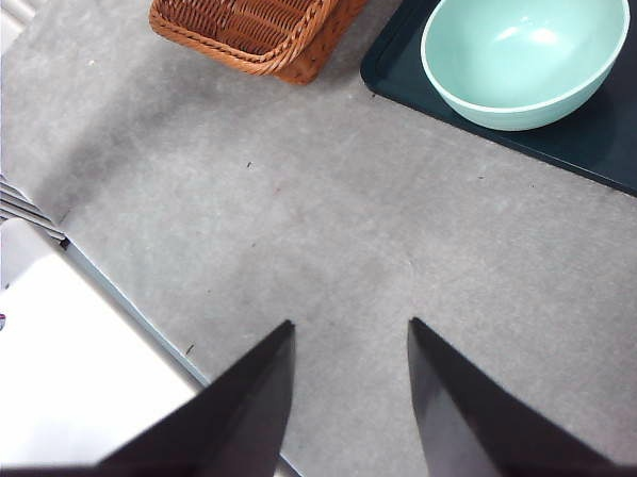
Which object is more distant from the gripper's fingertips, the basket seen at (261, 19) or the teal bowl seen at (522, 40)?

basket

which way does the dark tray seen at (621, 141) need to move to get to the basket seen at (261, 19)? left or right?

left

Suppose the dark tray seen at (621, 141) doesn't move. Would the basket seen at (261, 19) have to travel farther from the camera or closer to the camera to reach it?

closer

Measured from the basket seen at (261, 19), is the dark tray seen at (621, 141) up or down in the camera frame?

down

